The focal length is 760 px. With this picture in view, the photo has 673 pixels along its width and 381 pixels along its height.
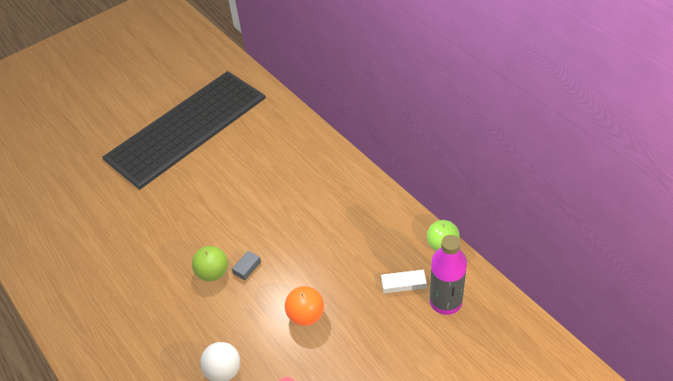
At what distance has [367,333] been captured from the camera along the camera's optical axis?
1322mm

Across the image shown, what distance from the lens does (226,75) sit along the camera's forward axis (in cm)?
176.1

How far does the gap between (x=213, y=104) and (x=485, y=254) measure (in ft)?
2.41

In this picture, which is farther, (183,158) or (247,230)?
(183,158)

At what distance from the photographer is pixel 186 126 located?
65.40 inches

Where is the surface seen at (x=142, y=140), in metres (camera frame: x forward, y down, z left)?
(1.643, -0.109, 0.420)

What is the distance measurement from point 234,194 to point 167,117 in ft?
0.91

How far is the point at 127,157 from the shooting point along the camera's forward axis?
5.288 feet

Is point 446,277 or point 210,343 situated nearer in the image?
point 446,277

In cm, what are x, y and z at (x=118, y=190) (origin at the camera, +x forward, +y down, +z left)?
(157.5, 0.1, 45.2)

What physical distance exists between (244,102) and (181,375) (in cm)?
65.5

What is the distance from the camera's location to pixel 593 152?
132.1 cm

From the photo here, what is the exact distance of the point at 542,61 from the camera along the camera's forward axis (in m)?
1.31

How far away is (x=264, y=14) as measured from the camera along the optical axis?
2137 mm

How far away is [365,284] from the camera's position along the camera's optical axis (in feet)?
4.55

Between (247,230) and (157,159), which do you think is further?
(157,159)

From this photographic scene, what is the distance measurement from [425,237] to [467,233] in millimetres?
425
